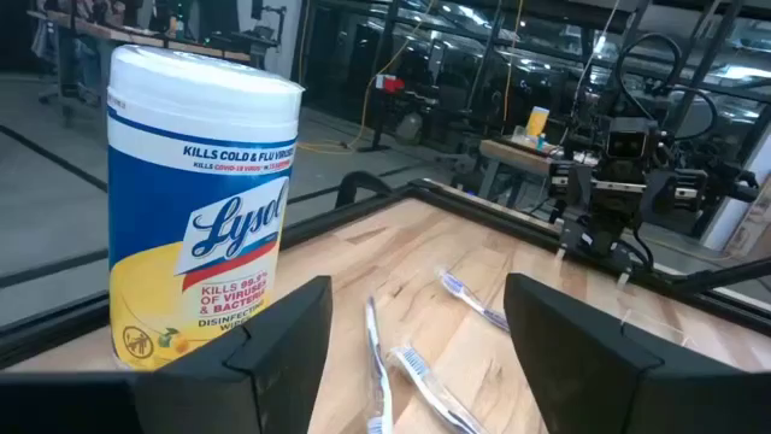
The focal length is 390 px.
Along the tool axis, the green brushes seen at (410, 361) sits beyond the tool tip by 6.9in.
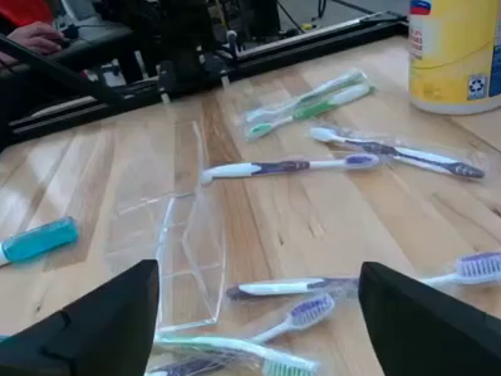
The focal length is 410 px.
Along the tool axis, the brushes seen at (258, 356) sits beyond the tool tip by 4.0in.
